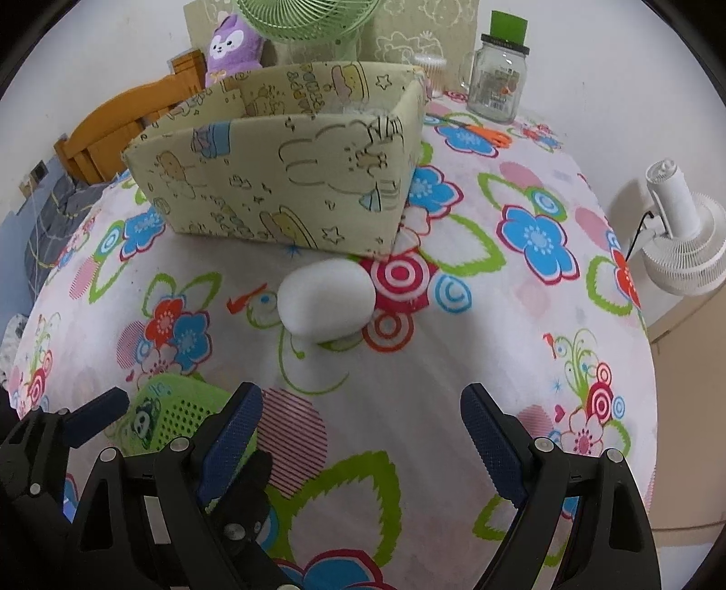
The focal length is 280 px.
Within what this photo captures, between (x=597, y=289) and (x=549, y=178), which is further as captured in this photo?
(x=549, y=178)

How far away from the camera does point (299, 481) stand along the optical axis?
12.1 cm

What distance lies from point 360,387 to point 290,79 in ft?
0.903

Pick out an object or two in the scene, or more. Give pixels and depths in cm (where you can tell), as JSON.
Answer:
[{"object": "wooden chair", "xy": [118, 127]}, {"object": "box", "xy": [290, 186], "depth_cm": 13.5}, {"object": "purple plush", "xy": [233, 47]}, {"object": "green fan", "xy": [304, 17]}, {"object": "white floor fan", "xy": [684, 236]}, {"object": "green lid", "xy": [509, 28]}]

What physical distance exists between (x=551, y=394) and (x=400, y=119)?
170 mm

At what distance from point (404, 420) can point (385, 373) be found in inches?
1.11

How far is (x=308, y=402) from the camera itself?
142 millimetres

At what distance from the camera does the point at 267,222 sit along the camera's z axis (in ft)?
0.548

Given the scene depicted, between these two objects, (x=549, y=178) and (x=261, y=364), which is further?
(x=549, y=178)

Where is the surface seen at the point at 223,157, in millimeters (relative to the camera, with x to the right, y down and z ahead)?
(-74, -83, 122)

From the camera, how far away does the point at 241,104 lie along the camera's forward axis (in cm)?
21.7

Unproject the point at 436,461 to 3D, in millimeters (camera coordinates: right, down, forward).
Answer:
(39, 77, 125)

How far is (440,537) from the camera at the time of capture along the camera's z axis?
104 mm

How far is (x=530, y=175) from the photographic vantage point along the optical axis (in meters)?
0.245

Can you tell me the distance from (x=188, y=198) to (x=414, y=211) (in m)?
0.171

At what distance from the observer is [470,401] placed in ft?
0.346

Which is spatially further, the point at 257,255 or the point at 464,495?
the point at 257,255

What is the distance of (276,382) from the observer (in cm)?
14.7
